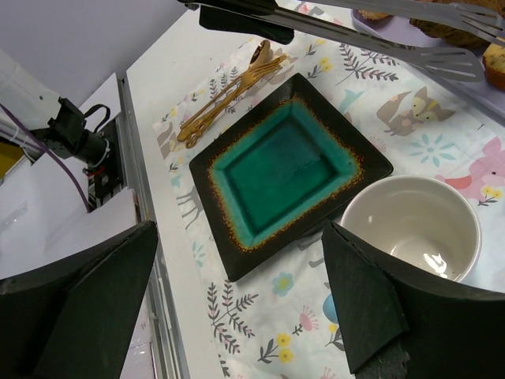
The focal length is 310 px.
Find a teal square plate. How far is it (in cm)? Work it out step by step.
Location: (292, 162)
Opposite edges: (208, 219), (347, 120)
Size in pixels = √((347 − 208)² + (219 − 120)²) = 171 px
Real size ≈ 20.9 cm
Depth = focal length × real size / size in pixels = 310 × 20.9 / 171 = 37.9 cm
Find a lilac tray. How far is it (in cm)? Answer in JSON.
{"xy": [395, 29], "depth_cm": 38.3}
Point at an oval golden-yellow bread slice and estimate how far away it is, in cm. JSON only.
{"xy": [493, 59], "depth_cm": 28.3}
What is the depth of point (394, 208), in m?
0.223
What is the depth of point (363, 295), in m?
0.099
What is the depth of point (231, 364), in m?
0.328
